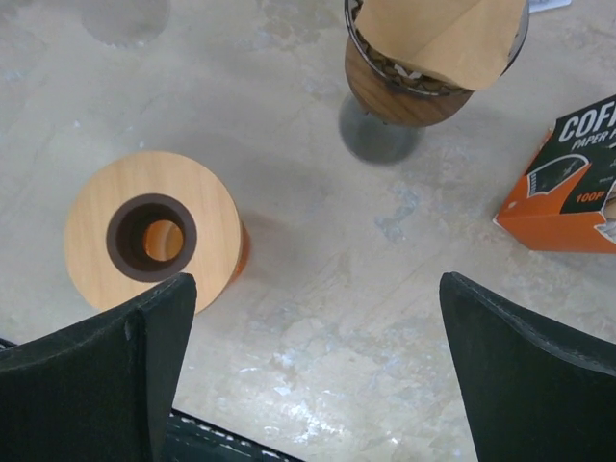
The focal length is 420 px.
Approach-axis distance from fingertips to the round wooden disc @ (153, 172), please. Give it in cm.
13.3 cm in the pointing direction.
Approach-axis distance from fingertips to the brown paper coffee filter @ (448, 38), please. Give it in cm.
14.2 cm in the pointing direction.
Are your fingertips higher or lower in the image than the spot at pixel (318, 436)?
In the image, the fingertips appear higher than the spot at pixel (318, 436).
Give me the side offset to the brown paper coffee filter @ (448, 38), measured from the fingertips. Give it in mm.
Something like 70 mm to the right.
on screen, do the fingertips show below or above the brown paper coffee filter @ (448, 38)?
The fingertips appear below the brown paper coffee filter @ (448, 38) in the photo.
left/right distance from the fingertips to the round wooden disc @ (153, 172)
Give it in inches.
Estimate: 4.5 in to the left.
